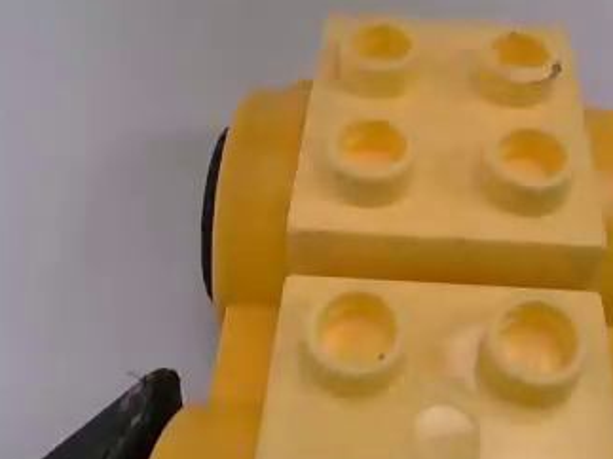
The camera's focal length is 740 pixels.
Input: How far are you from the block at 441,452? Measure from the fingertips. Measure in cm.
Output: 3.4 cm.
